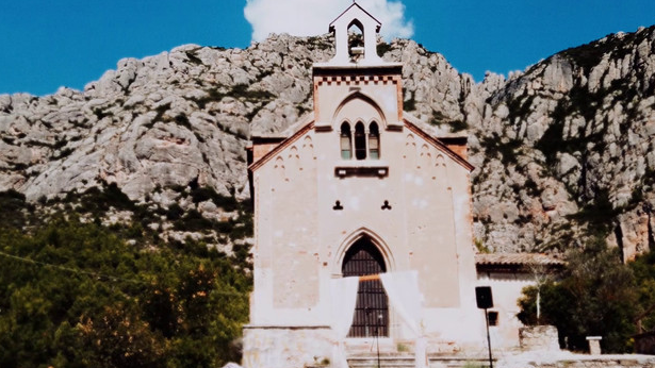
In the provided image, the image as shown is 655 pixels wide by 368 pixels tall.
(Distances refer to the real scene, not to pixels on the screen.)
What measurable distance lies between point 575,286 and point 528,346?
11.8m

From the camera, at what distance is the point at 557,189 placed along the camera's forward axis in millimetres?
66288

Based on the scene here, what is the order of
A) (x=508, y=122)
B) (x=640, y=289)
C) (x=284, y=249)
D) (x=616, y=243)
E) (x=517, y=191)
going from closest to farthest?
(x=284, y=249)
(x=640, y=289)
(x=616, y=243)
(x=517, y=191)
(x=508, y=122)

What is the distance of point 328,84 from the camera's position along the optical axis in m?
19.5

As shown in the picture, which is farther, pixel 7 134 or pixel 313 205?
pixel 7 134

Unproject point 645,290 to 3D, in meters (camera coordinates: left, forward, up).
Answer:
(-20.48, 38.48, -6.96)

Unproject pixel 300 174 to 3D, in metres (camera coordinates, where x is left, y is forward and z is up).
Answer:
(0.88, 18.54, 0.29)

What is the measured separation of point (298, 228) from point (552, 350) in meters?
8.44

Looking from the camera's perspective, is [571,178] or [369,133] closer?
[369,133]

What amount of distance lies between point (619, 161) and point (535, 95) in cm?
2135

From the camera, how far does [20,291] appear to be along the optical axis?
91.1 ft

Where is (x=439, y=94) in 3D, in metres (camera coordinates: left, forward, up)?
(-15.27, 81.15, 12.36)

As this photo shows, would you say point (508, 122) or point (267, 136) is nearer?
point (267, 136)

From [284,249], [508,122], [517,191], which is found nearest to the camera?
[284,249]

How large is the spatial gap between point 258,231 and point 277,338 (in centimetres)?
463

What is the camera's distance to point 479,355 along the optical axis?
15.7 metres

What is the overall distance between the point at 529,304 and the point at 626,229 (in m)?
36.5

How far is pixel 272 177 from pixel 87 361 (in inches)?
366

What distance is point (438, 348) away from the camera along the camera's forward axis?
17.0m

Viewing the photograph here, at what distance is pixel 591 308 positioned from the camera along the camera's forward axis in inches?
1088

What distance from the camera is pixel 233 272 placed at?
4076cm

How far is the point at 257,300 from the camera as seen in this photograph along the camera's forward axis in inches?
675

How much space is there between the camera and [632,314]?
30099 millimetres
